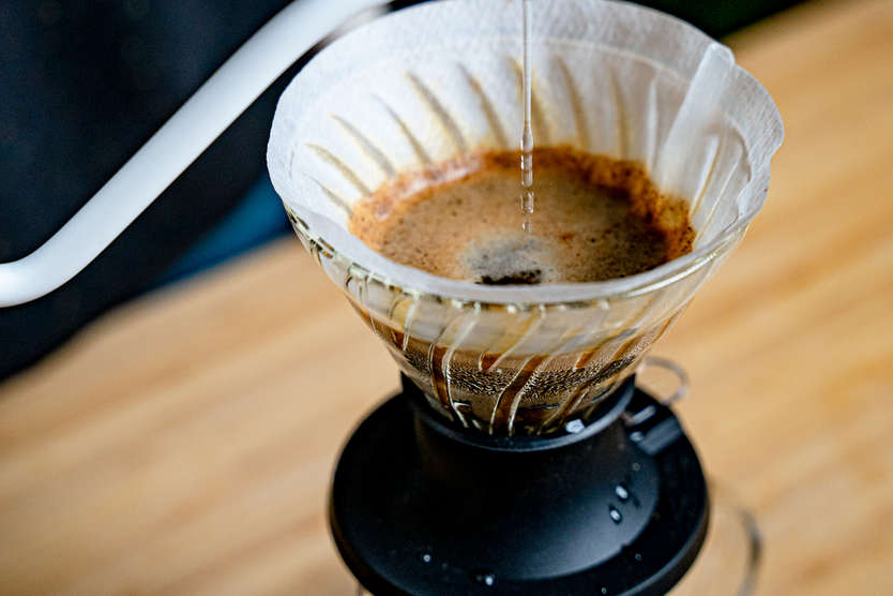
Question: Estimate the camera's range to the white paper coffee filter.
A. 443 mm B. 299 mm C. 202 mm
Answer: A. 443 mm

